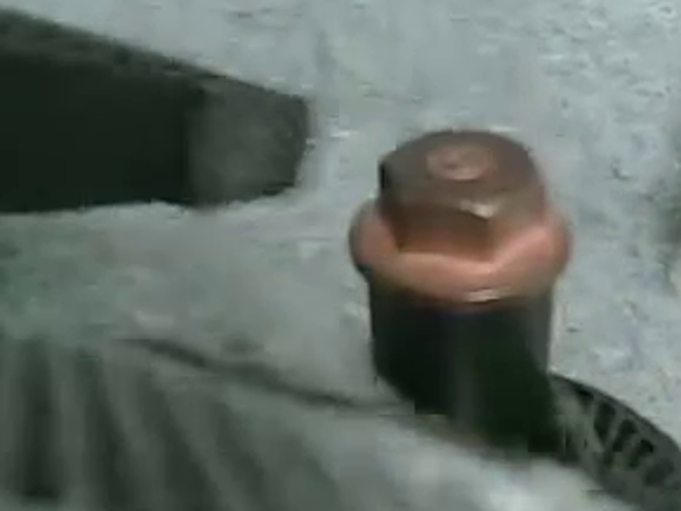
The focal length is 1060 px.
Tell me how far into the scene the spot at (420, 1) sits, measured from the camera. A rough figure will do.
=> 34 centimetres
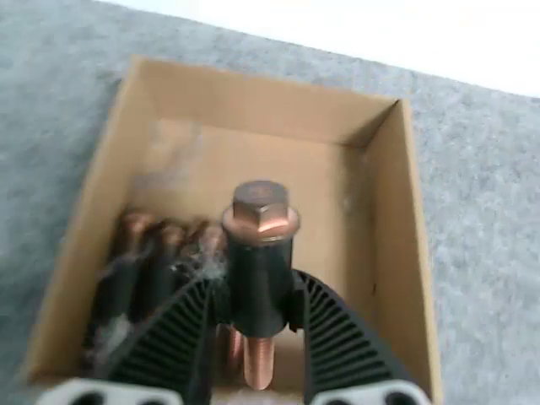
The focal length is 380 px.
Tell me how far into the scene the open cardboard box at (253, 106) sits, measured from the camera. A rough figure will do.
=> 24 centimetres
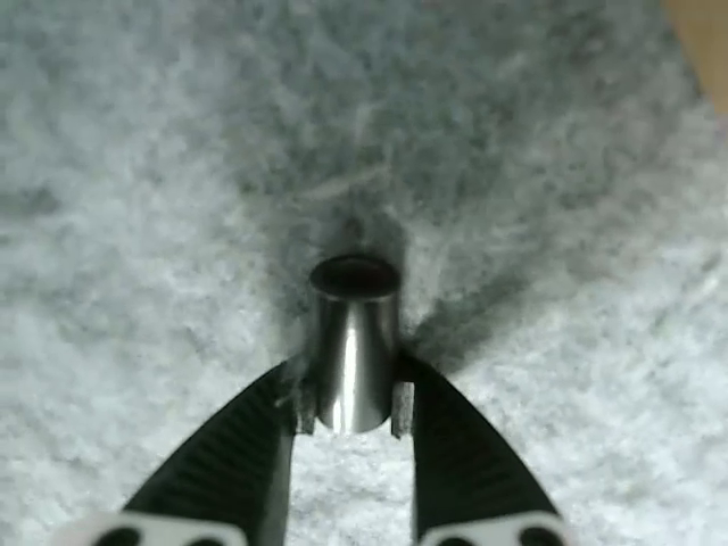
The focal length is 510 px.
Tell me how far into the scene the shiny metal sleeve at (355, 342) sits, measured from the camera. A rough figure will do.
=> 9 centimetres
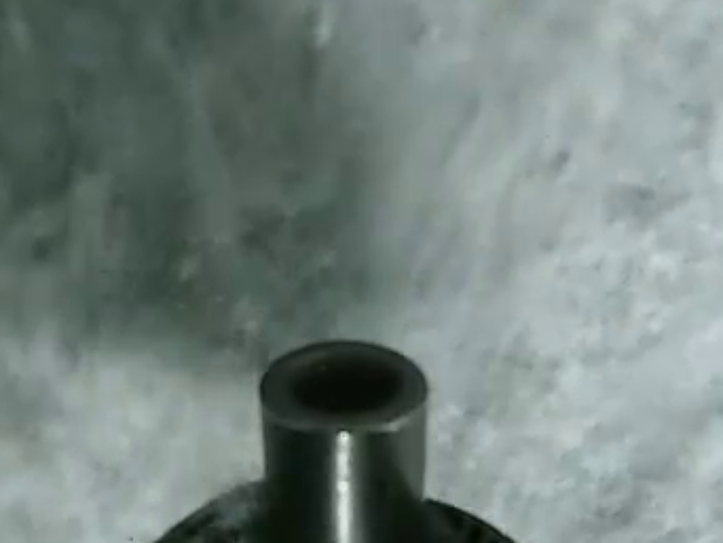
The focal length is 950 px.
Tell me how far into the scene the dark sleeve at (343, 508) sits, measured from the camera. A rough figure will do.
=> 10 centimetres
